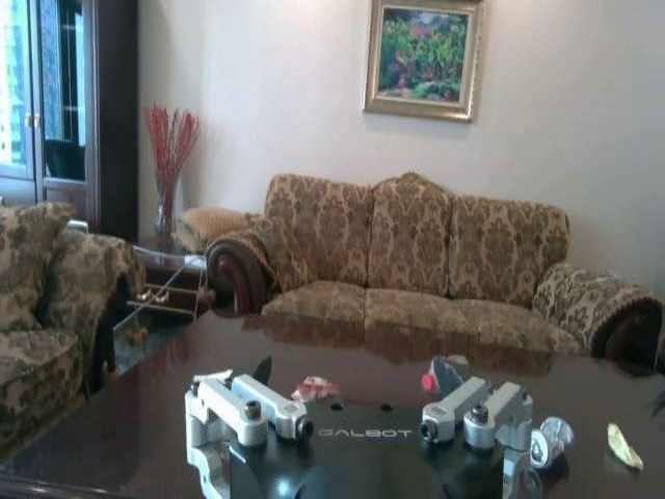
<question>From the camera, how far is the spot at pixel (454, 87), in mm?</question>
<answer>2495 mm</answer>
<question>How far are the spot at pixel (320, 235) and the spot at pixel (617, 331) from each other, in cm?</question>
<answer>166.8 cm</answer>
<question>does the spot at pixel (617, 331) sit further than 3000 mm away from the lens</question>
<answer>no</answer>
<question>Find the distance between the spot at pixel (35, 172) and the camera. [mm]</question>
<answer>2364 mm</answer>
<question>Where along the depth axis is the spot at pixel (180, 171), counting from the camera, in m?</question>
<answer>2.735 m</answer>
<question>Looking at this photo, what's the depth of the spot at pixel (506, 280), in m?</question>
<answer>2.180 m</answer>
